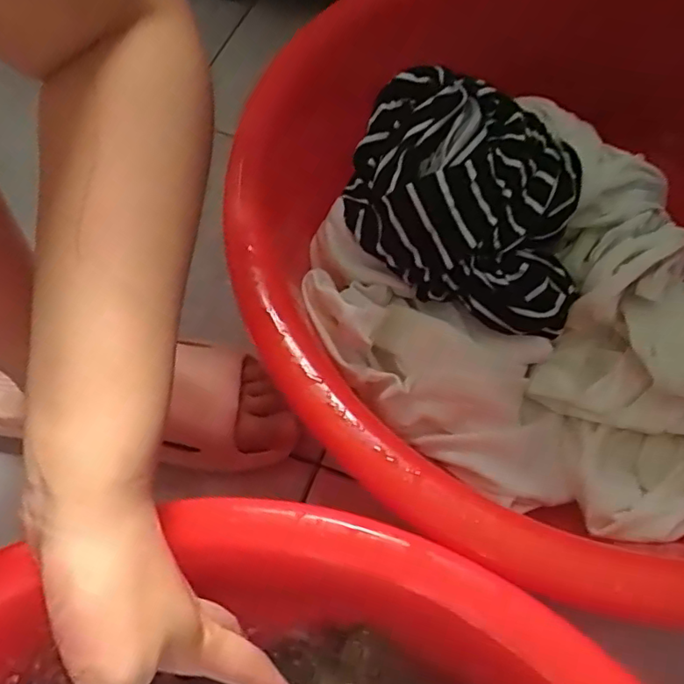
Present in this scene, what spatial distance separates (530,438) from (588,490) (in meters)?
0.052

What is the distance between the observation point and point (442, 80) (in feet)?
1.236

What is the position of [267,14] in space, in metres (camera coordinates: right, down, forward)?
(-0.087, -0.379, 0.671)

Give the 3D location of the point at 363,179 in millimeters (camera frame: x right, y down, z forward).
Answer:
(15, -116, 414)

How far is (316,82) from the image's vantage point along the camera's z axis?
2.359 feet

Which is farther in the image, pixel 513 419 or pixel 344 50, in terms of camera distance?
pixel 344 50

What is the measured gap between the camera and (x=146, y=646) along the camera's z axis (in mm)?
212

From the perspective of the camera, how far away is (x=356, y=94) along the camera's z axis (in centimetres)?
67.8

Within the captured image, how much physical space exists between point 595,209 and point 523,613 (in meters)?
0.280

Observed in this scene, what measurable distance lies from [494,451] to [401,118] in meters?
0.244

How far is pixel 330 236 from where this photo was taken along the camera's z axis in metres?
0.424

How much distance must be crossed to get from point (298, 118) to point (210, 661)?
729mm

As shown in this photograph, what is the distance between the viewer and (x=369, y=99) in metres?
0.674

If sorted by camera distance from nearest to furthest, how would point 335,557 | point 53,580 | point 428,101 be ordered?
point 53,580, point 335,557, point 428,101

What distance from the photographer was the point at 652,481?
0.400 metres

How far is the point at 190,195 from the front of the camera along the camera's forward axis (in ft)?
0.846

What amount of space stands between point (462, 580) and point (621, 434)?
0.714 feet

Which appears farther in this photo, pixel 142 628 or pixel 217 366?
pixel 217 366

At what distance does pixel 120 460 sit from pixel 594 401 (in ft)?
1.100

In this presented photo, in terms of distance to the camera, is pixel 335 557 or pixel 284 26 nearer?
pixel 335 557

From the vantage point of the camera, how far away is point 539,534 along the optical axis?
27.9cm

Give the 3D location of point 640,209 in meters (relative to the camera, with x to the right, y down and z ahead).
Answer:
(0.209, -0.093, 0.406)

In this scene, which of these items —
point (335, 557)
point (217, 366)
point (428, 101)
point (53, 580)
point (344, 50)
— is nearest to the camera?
point (53, 580)
